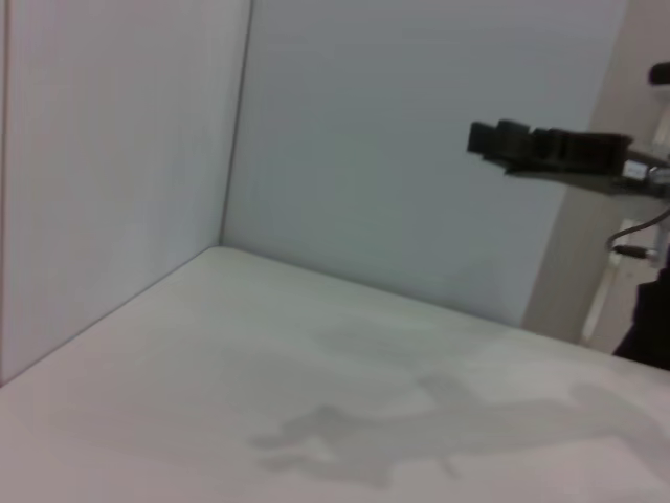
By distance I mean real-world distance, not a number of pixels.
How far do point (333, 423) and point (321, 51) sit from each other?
420mm

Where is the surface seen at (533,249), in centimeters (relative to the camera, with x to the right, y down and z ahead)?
(24.0, -0.5, 74.8)

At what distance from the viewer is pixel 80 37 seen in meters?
0.452

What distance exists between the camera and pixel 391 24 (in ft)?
2.284

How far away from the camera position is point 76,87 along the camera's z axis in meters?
0.465

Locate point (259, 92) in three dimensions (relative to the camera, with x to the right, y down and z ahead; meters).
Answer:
(-0.081, -0.190, 0.753)

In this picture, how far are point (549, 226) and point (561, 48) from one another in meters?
0.195

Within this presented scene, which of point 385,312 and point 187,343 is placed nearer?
point 187,343

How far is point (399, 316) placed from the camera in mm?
734

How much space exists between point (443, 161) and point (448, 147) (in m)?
0.018

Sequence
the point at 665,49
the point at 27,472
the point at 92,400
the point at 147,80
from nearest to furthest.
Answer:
the point at 27,472 < the point at 92,400 < the point at 147,80 < the point at 665,49

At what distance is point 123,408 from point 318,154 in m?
0.398

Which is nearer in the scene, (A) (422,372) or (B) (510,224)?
(A) (422,372)

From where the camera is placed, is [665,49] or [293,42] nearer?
[293,42]

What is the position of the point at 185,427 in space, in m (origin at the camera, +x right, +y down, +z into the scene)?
(-0.105, 0.127, 0.472)

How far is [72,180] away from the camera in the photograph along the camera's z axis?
49.6 centimetres

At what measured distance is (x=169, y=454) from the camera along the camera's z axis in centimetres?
44.2

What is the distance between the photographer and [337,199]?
783 millimetres

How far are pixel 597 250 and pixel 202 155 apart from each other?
1.318m

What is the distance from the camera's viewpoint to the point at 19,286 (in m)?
0.471

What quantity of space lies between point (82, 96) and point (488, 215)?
0.463 meters

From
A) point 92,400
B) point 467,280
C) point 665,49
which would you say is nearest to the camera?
point 92,400

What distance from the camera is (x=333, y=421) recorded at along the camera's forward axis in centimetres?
51.5
